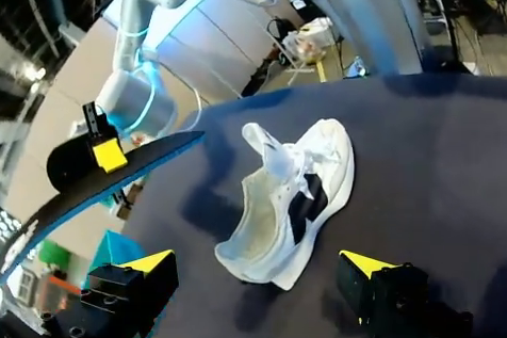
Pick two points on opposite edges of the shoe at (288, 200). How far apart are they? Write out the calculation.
Physical size ~ 14.4 cm
Endpoints: (242, 190), (337, 211)
Size in pixels = sqrt((337 - 242)**2 + (211 - 190)**2) = 97 px
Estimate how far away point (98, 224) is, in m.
2.01
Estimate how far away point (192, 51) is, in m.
2.12
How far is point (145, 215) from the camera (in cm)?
81.4
